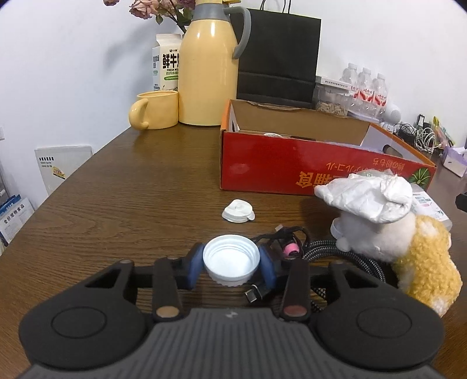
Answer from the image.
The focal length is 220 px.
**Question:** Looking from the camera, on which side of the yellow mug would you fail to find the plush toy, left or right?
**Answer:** left

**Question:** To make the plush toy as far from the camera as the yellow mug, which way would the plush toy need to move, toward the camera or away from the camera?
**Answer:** away from the camera

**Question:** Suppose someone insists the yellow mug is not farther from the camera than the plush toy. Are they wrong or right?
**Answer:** wrong

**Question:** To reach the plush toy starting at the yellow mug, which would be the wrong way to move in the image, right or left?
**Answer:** left

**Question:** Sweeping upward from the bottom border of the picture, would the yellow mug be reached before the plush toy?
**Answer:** no

